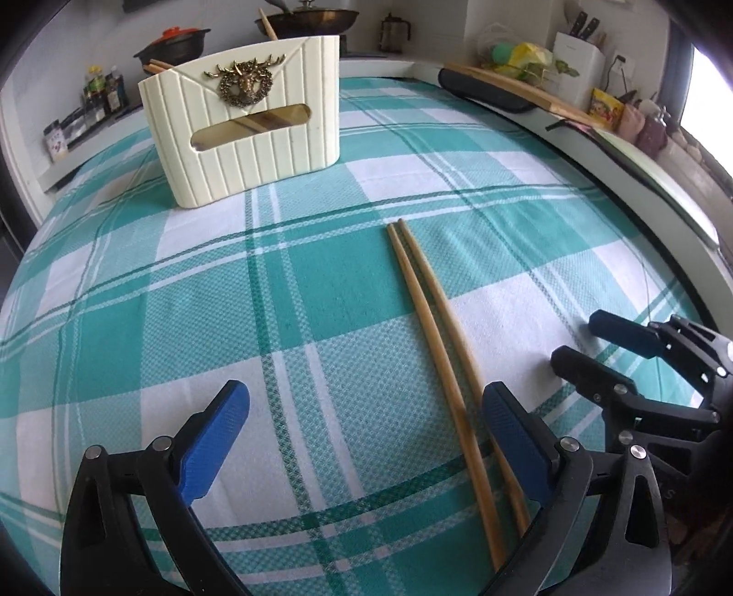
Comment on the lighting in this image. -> The scene is lit by soft daylight, with a very bright, overexposed window at the upper right.
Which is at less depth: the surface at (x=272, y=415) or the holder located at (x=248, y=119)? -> The surface at (x=272, y=415)
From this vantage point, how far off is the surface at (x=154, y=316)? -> Roughly 0.140 metres
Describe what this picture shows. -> A wide-angle view of a kitchen table with a teal and white checked cloth, two wooden chopsticks, a cream ribbed holder with a metallic ornament, and black gripper jaws in the foreground, with cookware and other kitchen items behind.
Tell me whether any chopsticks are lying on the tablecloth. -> Yes, a pair is.
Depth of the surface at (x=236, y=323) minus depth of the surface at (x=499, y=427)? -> Roughly 0.049 metres
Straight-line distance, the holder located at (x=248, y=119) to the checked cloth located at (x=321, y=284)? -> Roughly 0.143 metres
